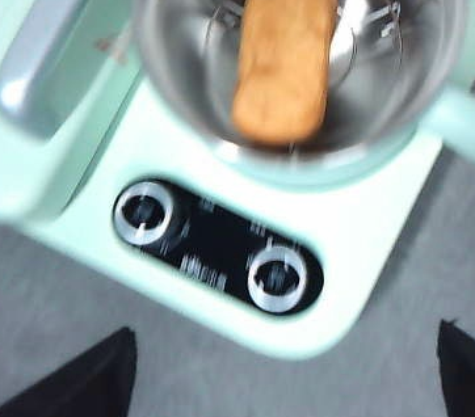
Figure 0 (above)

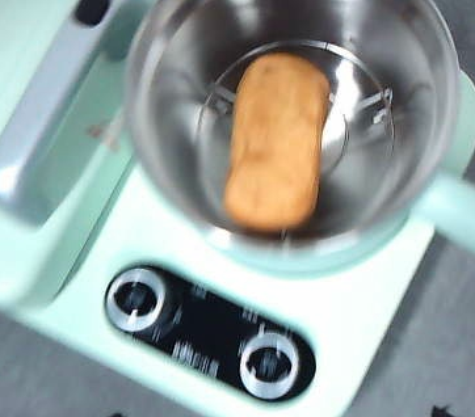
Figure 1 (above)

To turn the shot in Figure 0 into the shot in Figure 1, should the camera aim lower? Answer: No
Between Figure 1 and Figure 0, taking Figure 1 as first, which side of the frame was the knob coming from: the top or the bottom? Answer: The bottom
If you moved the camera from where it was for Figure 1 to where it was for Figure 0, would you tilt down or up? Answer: Down
